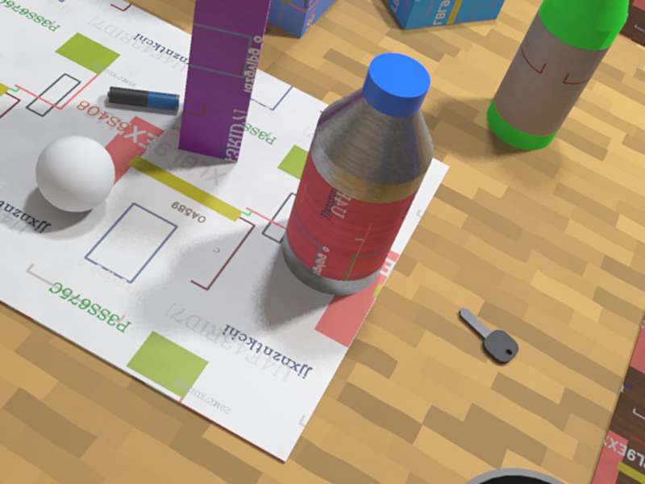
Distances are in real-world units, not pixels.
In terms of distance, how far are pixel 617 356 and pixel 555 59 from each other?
19.0 centimetres

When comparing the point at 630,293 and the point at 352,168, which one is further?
the point at 630,293

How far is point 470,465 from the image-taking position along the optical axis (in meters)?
0.45

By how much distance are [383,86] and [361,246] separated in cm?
9.8

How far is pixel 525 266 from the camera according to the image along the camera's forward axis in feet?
1.77

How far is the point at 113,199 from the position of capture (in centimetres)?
49.8

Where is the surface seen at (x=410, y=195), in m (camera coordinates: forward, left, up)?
(0.434, -0.045, 0.024)

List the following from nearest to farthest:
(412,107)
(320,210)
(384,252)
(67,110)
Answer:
(412,107) → (320,210) → (384,252) → (67,110)

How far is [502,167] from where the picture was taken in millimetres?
588

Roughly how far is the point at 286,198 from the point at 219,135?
0.06 meters

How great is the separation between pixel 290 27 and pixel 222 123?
144 mm

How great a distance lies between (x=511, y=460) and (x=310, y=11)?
34.0cm

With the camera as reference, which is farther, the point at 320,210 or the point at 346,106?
the point at 320,210

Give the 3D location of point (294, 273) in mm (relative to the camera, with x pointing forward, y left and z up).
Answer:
(492, 16, -18)

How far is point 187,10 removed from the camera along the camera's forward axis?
615mm

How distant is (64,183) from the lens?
0.46 metres

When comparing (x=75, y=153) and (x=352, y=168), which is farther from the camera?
(x=75, y=153)

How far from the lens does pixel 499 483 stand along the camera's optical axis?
0.35 meters

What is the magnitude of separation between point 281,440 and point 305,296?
90mm

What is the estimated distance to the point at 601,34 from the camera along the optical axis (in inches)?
20.58

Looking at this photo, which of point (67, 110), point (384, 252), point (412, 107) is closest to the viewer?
point (412, 107)

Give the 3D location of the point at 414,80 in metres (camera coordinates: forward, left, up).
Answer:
(0.398, -0.043, 0.076)

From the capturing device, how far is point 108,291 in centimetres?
46.1
